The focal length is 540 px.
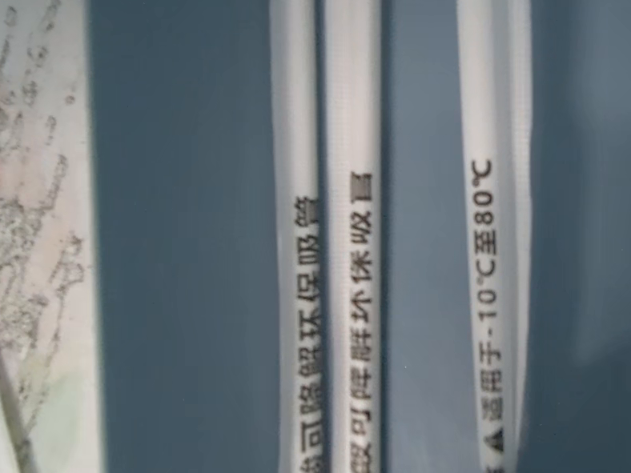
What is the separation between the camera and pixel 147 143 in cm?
10.3

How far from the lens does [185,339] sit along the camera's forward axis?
0.11m

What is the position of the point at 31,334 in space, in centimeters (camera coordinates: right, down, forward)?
(-7.3, 2.4, 18.1)

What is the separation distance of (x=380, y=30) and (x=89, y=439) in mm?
129

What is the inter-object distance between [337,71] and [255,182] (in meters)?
0.03

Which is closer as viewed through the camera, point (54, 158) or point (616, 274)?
point (616, 274)

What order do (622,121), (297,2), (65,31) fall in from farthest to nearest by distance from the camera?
(65,31), (297,2), (622,121)

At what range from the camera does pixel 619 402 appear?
0.305 ft

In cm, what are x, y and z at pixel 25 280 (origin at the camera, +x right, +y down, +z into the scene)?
(-7.5, 1.0, 18.0)

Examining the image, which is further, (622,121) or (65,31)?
(65,31)

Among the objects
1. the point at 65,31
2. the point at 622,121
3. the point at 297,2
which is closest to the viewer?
the point at 622,121

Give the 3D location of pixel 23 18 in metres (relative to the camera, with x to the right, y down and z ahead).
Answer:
(-0.075, -0.056, 0.173)

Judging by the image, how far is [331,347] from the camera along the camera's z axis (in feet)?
0.40

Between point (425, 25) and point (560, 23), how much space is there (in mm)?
26

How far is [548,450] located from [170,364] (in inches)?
2.83

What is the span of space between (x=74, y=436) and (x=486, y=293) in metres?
0.13

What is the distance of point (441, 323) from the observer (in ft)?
0.36

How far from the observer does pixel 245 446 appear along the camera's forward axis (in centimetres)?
12.2

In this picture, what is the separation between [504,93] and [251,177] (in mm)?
54

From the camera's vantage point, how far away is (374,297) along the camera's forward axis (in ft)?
0.38

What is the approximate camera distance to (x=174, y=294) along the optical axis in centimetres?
10.8

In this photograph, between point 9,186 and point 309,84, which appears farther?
point 9,186

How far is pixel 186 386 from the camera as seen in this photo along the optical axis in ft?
0.36
